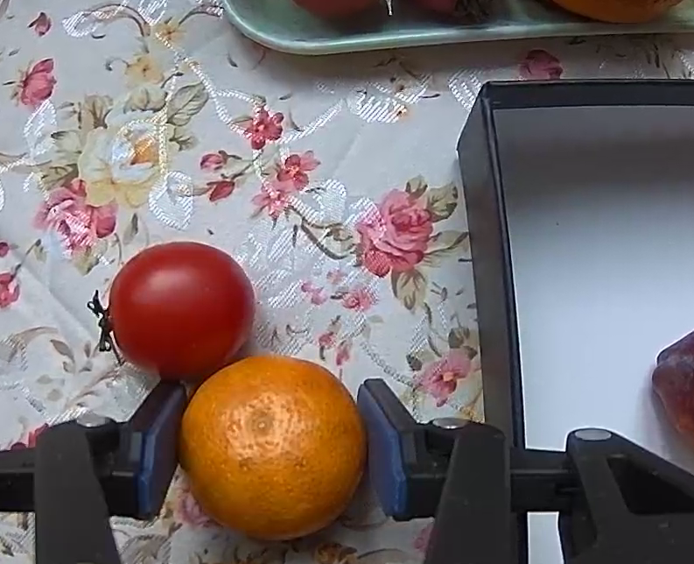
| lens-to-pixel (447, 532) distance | 6.8 cm |
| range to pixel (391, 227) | 17.9 cm |
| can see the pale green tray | 1 |
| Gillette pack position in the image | can't see any Gillette pack |
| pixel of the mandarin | (273, 447) |
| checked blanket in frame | 0 |
